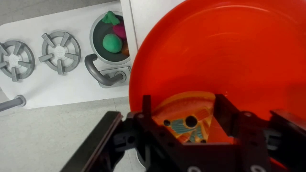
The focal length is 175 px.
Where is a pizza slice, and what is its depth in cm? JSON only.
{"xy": [187, 112], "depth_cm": 16.8}
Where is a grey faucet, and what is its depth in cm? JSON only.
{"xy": [95, 72], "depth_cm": 41.7}
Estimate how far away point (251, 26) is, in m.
0.155
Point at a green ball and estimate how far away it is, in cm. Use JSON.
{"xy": [112, 43], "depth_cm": 57.5}
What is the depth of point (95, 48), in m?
0.572
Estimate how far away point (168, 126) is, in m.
0.169
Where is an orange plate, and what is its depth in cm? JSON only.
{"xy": [215, 52], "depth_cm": 16.6}
